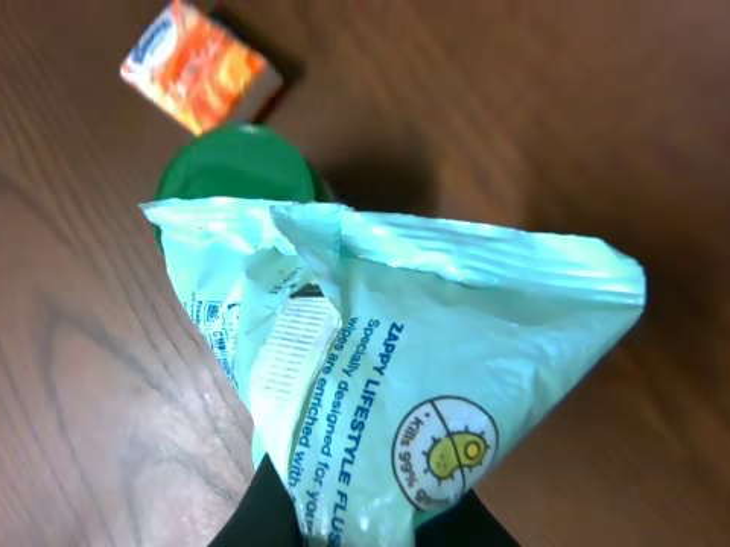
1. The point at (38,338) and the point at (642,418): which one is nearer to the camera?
the point at (642,418)
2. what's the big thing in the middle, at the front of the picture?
it's a pale blue-green plastic packet of flushable wipes.
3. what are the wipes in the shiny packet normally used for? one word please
cleaning
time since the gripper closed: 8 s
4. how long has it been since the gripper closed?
it's been 8 seconds since the gripper closed.
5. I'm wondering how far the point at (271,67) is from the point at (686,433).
~26.9 cm
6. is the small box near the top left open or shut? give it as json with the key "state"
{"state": "shut"}
